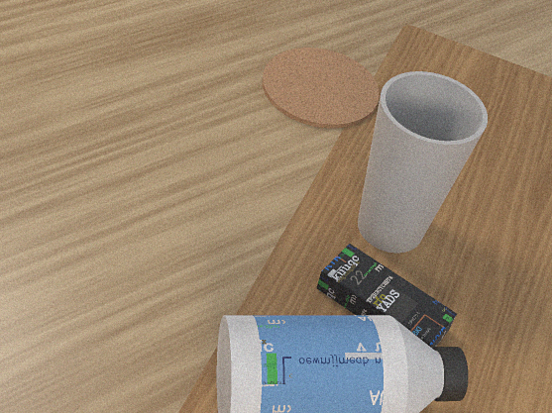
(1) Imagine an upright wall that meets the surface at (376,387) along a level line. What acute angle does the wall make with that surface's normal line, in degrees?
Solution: 44 degrees
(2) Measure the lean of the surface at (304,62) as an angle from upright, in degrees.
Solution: 90 degrees
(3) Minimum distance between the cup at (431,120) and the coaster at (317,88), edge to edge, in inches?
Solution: 3.0 in
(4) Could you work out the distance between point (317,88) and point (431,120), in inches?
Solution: 5.6 in
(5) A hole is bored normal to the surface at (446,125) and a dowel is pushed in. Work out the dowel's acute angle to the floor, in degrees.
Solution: 5 degrees
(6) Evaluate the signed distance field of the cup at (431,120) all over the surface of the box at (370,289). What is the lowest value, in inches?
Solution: 0.9 in
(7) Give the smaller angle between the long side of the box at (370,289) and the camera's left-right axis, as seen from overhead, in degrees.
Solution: 37 degrees
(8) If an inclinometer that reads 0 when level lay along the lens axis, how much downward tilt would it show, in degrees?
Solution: 46 degrees
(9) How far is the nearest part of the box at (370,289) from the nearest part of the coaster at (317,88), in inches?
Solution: 5.1 in
